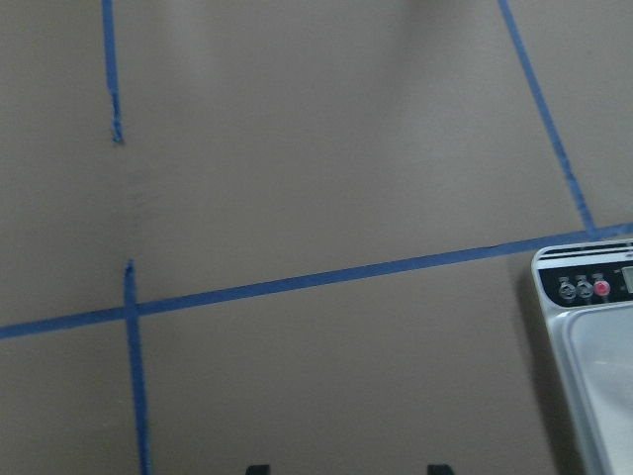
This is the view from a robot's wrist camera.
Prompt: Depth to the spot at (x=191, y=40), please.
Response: Its depth is about 44.6 centimetres.

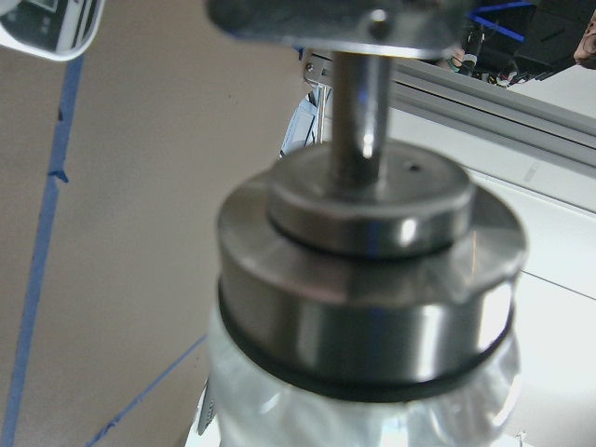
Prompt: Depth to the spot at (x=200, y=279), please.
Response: Its depth is about 49.7 centimetres.

